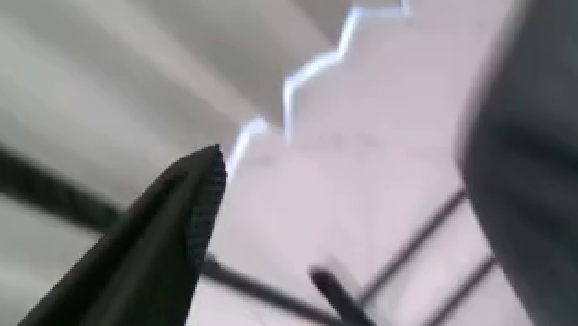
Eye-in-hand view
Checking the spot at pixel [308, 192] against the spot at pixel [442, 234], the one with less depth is the spot at pixel [442, 234].
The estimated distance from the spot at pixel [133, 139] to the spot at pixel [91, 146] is 0.08 m.
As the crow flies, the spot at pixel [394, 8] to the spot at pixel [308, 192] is 0.50 m.
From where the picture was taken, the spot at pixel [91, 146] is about 1.31 m away.
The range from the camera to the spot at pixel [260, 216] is 1.38 m.
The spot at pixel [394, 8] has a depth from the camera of 1.44 m.
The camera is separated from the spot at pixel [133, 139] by 1.35 m.
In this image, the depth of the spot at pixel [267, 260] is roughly 1.32 m.
